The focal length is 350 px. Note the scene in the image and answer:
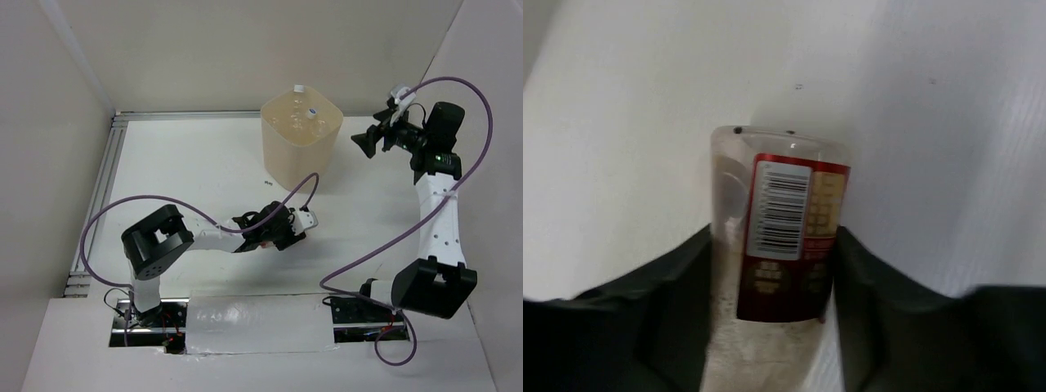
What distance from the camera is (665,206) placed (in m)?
0.179

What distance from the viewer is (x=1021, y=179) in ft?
0.502

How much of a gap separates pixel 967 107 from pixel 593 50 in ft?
0.630

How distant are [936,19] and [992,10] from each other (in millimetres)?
25

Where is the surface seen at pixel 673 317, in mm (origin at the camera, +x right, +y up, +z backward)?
(-28, -31, -88)

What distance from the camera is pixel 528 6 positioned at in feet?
0.635

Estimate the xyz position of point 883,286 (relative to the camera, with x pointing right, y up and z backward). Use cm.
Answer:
(2.3, -2.1, -8.0)

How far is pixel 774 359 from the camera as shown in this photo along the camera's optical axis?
0.124 meters

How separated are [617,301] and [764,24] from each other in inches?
5.96

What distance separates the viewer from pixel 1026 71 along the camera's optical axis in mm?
154

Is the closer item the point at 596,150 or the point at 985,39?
the point at 985,39

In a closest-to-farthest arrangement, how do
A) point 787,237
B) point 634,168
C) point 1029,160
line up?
point 787,237
point 1029,160
point 634,168

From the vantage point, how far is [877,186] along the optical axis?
163 mm

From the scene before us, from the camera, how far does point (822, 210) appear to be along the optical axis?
0.381ft

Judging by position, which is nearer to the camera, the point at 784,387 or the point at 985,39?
the point at 784,387

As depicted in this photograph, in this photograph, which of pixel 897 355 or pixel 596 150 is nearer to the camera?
pixel 897 355

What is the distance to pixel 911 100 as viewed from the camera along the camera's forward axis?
6.36 inches

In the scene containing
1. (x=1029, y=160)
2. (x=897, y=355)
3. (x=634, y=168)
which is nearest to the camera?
(x=897, y=355)

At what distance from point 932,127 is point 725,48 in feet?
0.353

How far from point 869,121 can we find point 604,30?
14.8 centimetres

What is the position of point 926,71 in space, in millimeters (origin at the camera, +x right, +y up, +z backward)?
(66, 58, -161)

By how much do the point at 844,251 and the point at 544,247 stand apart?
0.169 m

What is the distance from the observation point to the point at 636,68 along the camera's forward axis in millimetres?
183
